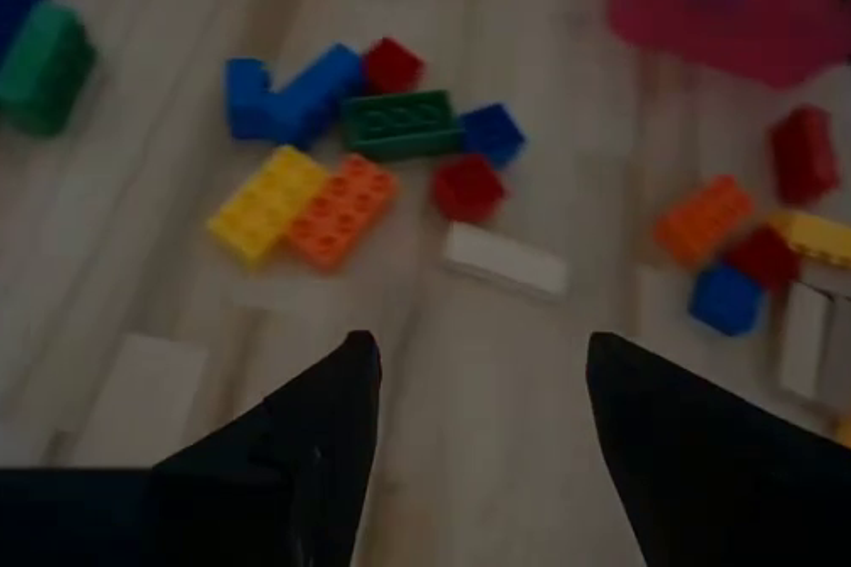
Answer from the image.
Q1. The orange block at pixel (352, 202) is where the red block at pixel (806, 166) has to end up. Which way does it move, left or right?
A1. Left

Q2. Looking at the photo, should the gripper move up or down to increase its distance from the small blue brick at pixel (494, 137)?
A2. Down

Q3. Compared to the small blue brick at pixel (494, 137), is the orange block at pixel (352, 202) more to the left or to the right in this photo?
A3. Left

